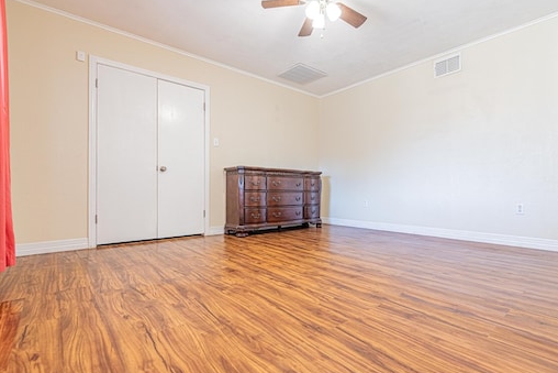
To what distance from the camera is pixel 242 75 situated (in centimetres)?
436

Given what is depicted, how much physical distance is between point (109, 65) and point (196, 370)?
11.3 feet

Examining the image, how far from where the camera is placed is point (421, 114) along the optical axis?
392 cm

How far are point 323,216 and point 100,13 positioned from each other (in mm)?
4327

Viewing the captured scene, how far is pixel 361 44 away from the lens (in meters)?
3.46

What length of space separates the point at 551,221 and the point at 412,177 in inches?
63.2

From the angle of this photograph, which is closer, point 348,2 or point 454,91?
point 348,2

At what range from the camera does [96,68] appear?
3.18 m

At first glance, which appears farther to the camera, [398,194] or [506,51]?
[398,194]

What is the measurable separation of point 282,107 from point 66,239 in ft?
11.6

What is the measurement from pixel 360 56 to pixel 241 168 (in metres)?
2.26

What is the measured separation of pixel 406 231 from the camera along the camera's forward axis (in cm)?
404

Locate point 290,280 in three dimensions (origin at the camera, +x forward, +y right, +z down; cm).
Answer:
(195, 9, 66)

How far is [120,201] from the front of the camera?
3.30 m

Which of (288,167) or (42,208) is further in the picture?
(288,167)

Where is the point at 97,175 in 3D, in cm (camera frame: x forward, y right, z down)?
(316, -197, -12)

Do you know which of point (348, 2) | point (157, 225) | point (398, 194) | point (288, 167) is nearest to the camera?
point (348, 2)

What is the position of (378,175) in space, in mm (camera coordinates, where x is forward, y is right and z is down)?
(4457, 1641, -175)

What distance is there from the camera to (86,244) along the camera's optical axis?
3.06m

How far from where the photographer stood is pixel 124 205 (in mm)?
3328

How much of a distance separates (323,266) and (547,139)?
112 inches

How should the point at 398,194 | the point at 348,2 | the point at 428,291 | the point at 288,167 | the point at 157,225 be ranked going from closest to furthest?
1. the point at 428,291
2. the point at 348,2
3. the point at 157,225
4. the point at 398,194
5. the point at 288,167

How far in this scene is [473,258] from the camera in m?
2.51
